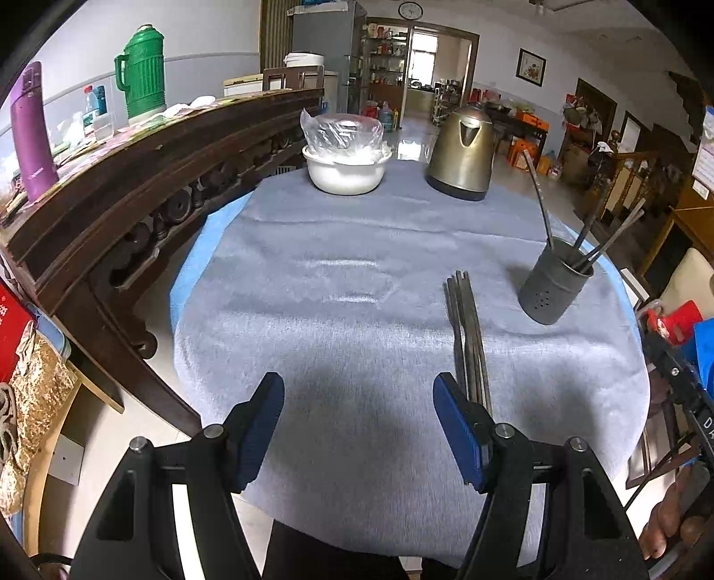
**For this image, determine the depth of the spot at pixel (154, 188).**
29.1 cm

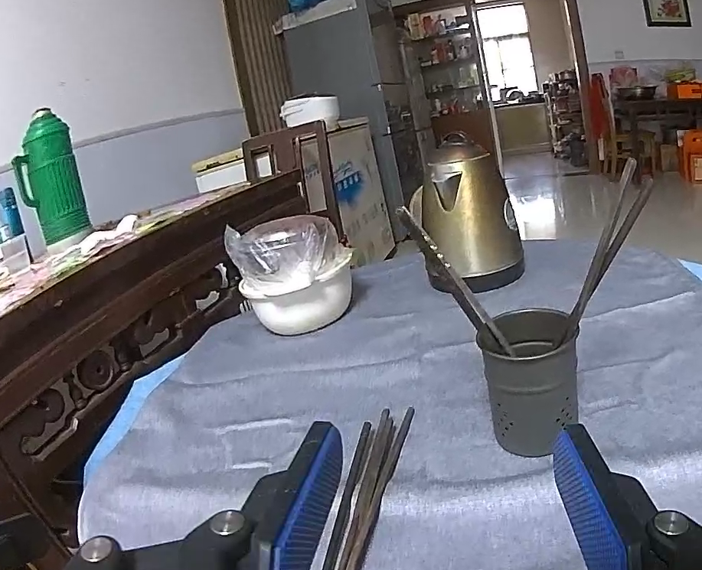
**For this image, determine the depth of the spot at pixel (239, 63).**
257.2 cm

